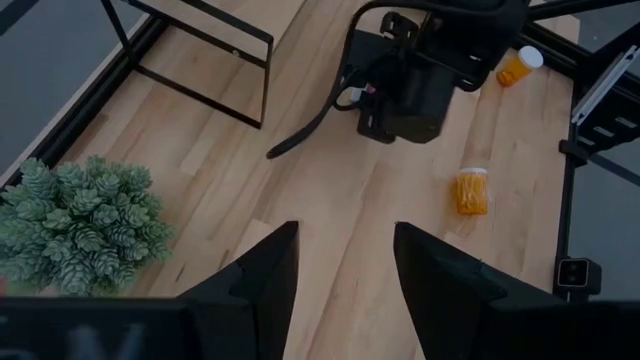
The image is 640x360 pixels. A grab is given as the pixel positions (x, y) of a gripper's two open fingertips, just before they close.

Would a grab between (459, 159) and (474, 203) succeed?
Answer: No

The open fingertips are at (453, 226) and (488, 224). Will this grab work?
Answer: No

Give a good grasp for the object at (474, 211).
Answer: [[457, 168], [475, 221]]

